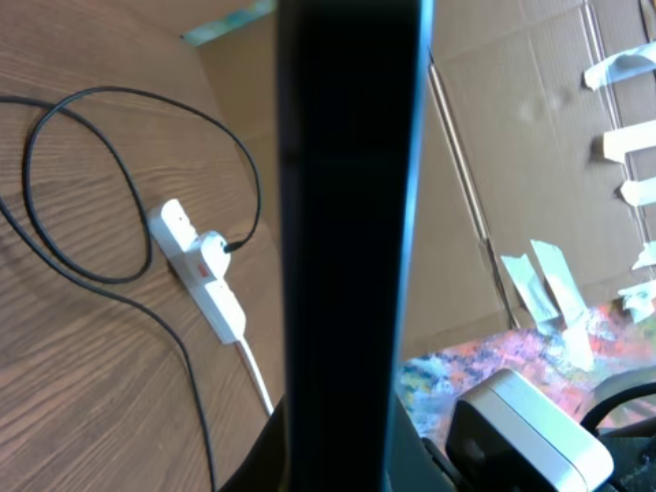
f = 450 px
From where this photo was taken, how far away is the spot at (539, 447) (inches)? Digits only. 5.4
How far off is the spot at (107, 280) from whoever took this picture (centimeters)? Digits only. 41.3
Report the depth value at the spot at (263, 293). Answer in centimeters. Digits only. 81.3
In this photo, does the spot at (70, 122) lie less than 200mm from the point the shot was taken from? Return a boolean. False
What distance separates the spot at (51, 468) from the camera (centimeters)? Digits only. 29.9
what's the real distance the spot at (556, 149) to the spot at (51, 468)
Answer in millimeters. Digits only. 969
